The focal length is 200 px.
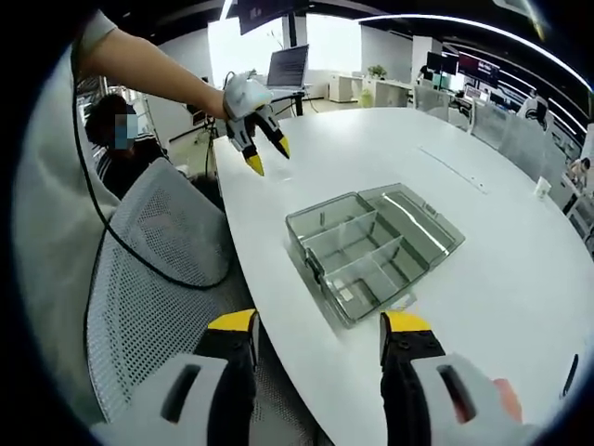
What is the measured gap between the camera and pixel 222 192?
39.9 centimetres

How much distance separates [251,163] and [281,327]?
294 millimetres

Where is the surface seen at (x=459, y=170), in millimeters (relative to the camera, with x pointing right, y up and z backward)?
(433, 162, -435)

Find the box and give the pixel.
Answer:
(371, 251)

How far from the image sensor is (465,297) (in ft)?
0.658

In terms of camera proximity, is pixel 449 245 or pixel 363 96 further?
pixel 363 96

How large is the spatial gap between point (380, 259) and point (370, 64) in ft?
18.756

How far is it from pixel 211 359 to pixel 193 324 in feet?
0.458

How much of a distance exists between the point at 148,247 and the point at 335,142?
534mm

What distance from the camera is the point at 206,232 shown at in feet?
0.939

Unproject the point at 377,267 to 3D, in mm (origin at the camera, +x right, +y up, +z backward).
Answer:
(87, -54, -245)

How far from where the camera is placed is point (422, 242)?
0.254 metres

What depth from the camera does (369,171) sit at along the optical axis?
42.2 cm

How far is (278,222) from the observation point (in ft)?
1.063

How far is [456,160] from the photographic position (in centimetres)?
47.9

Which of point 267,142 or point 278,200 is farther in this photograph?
point 267,142

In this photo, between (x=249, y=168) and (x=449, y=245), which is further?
(x=249, y=168)

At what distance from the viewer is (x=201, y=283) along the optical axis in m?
0.214
